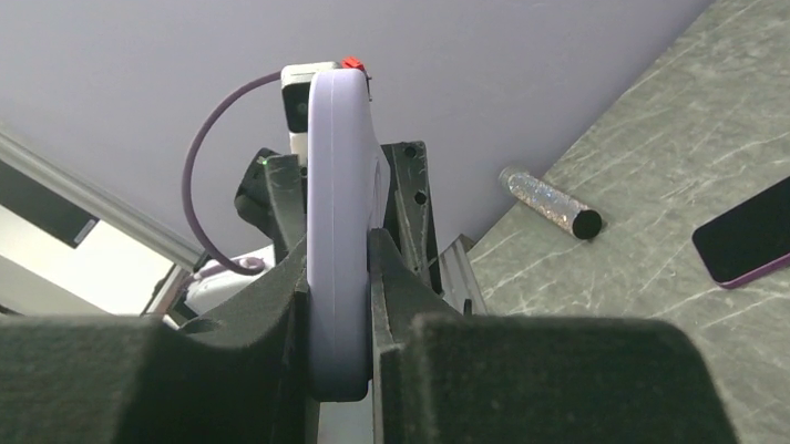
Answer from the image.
width across the case = 0.013 metres
camera-to-case distance = 0.102 metres
the dark phone at (771, 223) distance from the case at (339, 200) = 0.447 metres
est. length of the case = 0.071 metres
